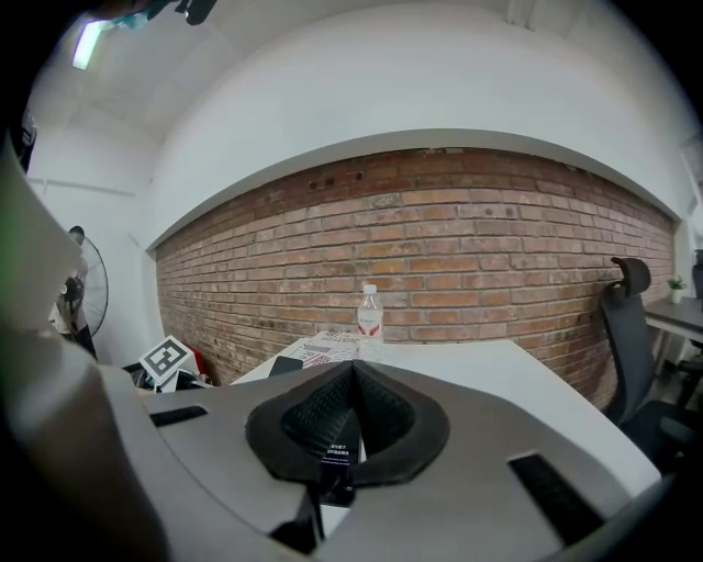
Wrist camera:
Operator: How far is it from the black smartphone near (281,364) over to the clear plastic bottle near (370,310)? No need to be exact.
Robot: Approximately 23 cm
